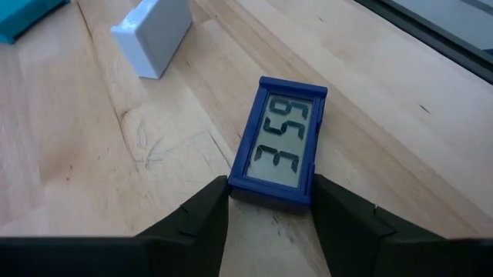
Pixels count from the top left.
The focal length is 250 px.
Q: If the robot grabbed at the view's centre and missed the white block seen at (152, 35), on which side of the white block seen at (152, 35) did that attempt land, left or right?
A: right
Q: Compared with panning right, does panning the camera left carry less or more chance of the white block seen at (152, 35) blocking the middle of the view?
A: more
